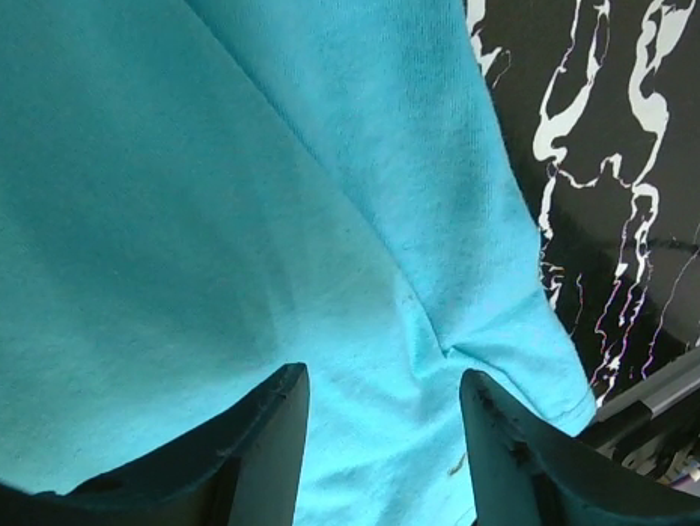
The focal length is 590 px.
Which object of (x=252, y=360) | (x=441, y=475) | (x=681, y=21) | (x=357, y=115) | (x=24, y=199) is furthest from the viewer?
(x=441, y=475)

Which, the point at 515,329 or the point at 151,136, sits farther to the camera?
the point at 515,329

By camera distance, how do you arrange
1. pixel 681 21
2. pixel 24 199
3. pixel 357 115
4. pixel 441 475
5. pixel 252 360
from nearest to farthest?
pixel 24 199 < pixel 357 115 < pixel 252 360 < pixel 681 21 < pixel 441 475

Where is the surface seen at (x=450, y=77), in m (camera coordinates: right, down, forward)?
(0.024, -0.043, 0.139)

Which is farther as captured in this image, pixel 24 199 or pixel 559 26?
pixel 559 26

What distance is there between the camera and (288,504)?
4.77 inches

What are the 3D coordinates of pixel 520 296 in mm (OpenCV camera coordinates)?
(58, 11, 195)

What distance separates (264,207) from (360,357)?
0.06 metres

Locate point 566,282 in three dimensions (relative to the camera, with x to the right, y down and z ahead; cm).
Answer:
(8.5, 0.8, 22.5)

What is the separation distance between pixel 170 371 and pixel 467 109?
0.10m

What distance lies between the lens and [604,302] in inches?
9.78

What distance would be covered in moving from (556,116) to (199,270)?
11.4 cm

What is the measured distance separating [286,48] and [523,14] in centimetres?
6.8

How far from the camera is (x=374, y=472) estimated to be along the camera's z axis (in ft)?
0.69

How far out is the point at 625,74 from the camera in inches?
7.12

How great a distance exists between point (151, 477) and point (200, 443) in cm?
1.5

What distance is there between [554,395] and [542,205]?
0.313 feet

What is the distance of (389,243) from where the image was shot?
6.29 inches

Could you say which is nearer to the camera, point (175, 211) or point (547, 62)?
point (175, 211)

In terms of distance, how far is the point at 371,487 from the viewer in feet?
0.70

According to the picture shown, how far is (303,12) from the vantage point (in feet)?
0.39

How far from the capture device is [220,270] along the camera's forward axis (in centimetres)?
13.8

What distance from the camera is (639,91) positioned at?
18.8 centimetres
